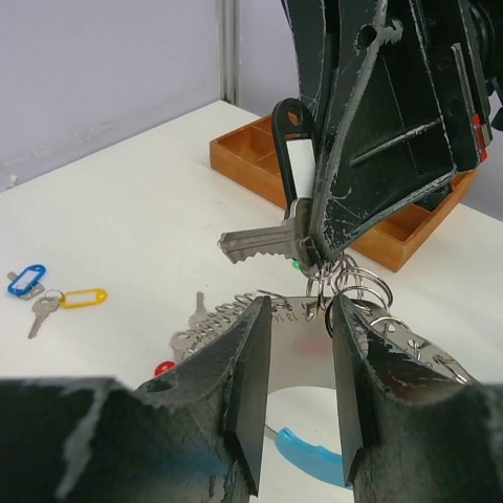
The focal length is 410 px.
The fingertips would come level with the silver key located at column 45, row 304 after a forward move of 15.8 centimetres.
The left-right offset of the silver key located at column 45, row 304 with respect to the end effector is 28.1 centimetres left.
